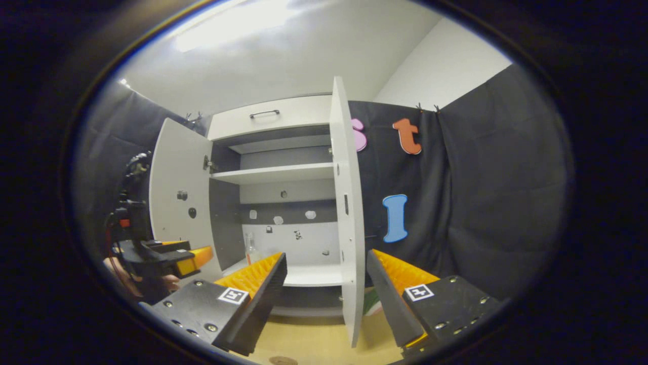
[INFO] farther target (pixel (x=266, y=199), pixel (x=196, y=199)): pixel (x=266, y=199)
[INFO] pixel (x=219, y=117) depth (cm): 50.8
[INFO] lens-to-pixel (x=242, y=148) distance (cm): 66.6
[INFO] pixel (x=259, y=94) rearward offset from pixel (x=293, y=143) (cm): 119.7
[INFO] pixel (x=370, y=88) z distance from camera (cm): 204.4
